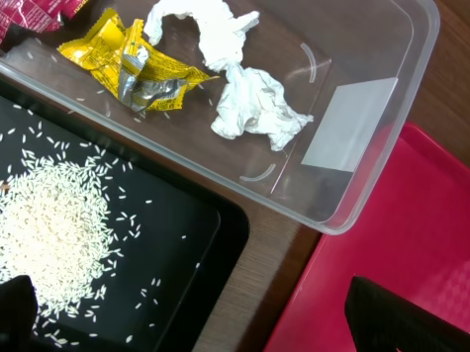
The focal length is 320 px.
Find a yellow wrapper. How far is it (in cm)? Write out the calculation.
Pixel: (147, 78)
Edges: (91, 28), (182, 104)
Size in the image = sqrt((182 - 91)**2 + (104 - 28)**2) = 119 px
Real size ~ 9.0 cm
Distance from the camera = focal length * real size / size in the image = 320 * 9.0 / 119 = 24.2 cm
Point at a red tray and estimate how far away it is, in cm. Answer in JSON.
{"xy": [424, 243], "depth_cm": 37.6}
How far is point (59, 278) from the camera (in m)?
0.26
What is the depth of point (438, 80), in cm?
36.5
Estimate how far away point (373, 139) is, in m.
0.23
